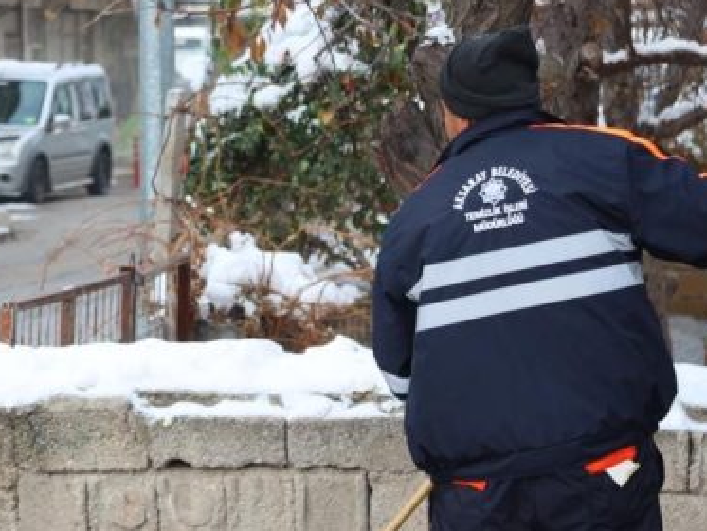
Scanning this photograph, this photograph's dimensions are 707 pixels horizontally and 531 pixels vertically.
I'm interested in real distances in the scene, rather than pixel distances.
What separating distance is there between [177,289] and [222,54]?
4.84ft

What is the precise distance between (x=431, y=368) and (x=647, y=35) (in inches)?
268

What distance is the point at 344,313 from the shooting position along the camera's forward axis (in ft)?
35.4

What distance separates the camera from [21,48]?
1734 inches

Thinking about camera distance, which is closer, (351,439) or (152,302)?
(351,439)

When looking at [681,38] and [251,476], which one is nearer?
[251,476]

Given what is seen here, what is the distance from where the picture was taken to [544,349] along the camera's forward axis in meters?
5.39

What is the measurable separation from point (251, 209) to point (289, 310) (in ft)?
4.66

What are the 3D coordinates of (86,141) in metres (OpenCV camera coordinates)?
(-3.79, -1.77, 34.94)

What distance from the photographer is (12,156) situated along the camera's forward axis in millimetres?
32778

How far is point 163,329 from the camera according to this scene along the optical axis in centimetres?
1087

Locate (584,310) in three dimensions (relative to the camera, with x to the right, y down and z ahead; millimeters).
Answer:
(495, 96, 5406)

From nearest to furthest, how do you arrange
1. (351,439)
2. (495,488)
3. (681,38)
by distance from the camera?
(495,488) < (351,439) < (681,38)

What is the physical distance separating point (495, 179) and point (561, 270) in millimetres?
256

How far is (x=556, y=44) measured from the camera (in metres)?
8.68

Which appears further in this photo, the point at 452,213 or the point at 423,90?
the point at 423,90

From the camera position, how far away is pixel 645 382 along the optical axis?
5422mm

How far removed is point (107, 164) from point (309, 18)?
2411cm

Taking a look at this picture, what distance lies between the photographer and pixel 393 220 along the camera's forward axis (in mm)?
5677

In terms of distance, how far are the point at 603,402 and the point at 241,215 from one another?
675cm

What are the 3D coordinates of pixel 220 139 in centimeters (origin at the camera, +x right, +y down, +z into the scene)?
(-66, -63, 1224)

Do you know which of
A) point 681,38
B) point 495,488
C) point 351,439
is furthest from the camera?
point 681,38

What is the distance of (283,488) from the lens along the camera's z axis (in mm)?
6741
